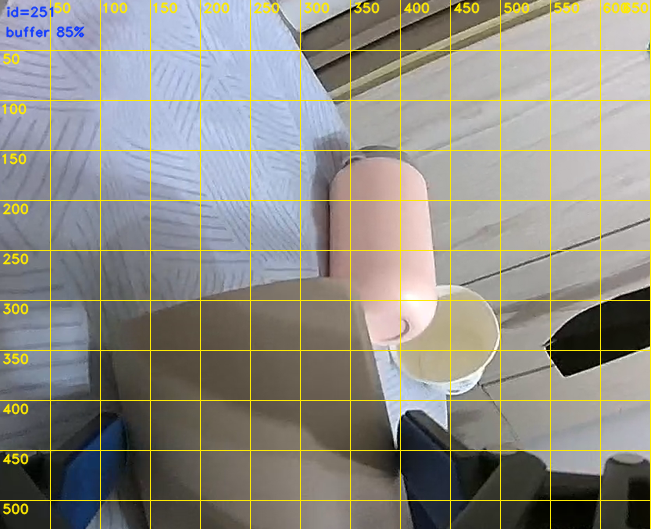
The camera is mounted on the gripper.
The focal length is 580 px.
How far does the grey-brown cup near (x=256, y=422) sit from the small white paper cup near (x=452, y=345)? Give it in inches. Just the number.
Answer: 11.1
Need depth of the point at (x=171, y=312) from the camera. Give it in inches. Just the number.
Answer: 5.2
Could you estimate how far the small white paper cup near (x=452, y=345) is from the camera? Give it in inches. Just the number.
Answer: 15.2
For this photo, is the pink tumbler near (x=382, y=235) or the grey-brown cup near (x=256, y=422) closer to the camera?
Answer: grey-brown cup
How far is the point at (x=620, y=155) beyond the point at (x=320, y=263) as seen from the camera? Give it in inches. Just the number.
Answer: 14.4
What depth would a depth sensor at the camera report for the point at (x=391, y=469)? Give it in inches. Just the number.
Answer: 5.3
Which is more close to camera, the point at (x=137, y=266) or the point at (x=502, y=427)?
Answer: point at (x=137, y=266)
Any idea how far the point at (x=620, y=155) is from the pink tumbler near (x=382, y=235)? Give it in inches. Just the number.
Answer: 21.1
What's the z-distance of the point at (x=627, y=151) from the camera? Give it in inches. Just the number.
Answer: 27.2
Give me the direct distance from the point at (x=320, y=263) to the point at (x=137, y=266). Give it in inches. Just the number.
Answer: 5.8
